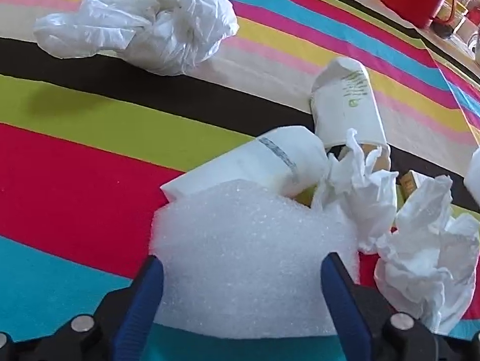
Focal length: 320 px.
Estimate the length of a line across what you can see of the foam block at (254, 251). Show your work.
Physical span: about 6.2 cm
Edge pixels: (254, 183), (254, 338)
Span in the image = 338 - 183 = 155 px
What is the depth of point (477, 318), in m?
0.180
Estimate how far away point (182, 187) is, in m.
0.149
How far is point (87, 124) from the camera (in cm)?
17.4
